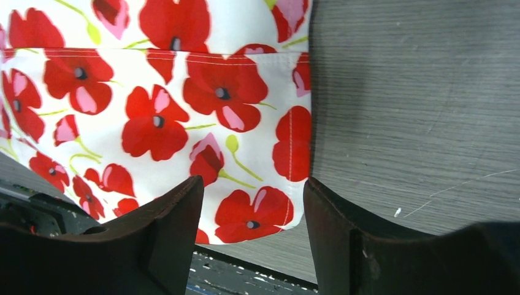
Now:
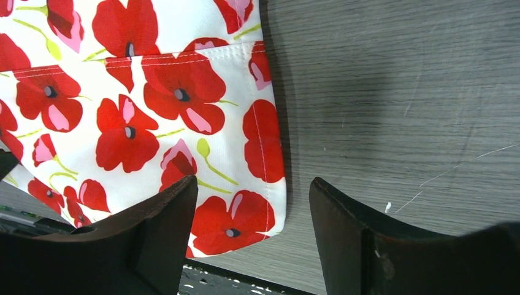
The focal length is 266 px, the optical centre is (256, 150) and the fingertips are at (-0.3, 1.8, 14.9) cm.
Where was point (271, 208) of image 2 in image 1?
[291, 204]
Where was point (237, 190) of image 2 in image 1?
[261, 185]
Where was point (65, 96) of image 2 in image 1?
[96, 79]
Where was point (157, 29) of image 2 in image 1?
[209, 29]
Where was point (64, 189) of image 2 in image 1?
[85, 171]
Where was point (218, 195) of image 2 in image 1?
[243, 189]
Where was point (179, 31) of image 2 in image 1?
[233, 34]
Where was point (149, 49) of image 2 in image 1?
[197, 47]
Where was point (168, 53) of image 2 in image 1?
[218, 54]
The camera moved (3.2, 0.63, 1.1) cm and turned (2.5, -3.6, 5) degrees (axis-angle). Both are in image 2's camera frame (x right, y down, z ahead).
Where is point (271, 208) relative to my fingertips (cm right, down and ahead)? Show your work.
Same point in image 1: (291, 204)
Lens distortion: small
Corrected for the turn = (291, 204) rotated by (-2.5, 3.6, -5) degrees = (314, 213)
Parallax in x = 314 - 271 = 43 px
Pixels from centre = 314 - 256 = 58 px
Depth = (focal length * move right - pixels from centre * move ahead) / parallax = (266 * 3.2 - 58 * 1.1) / 43 = (851.2 - 63.8) / 43 = 787.4 / 43 = 18.3 cm
Right of the camera = (x - centre x) * depth / focal length = (271 - 256) * 18.3 / 266 = 1.0 cm
Down from the camera = (y - centre y) * depth / focal length = (208 - 150) * 18.3 / 266 = 4.0 cm
Offset = (right, down, depth) - fingertips = (1.0, 4.0, 18.3) - (-0.3, 1.8, 14.9) = (1.3, 2.2, 3.4) cm
Between the fingers? no
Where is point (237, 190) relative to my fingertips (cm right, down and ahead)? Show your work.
Same point in image 1: (261, 185)
Lens distortion: small
Corrected for the turn = (261, 185) rotated by (-2.5, 3.6, -5) degrees = (281, 196)
Parallax in x = 281 - 237 = 44 px
Pixels from centre = 281 - 256 = 25 px
Depth = (focal length * move right - pixels from centre * move ahead) / parallax = (266 * 3.2 - 25 * 1.1) / 44 = (851.2 - 27.5) / 44 = 823.7 / 44 = 18.7 cm
Right of the camera = (x - centre x) * depth / focal length = (237 - 256) * 18.7 / 266 = -1.3 cm
Down from the camera = (y - centre y) * depth / focal length = (190 - 150) * 18.7 / 266 = 2.8 cm
Offset = (right, down, depth) - fingertips = (-1.3, 2.8, 18.7) - (-0.3, 1.8, 14.9) = (-1.0, 1.0, 3.8) cm
Between the fingers? no
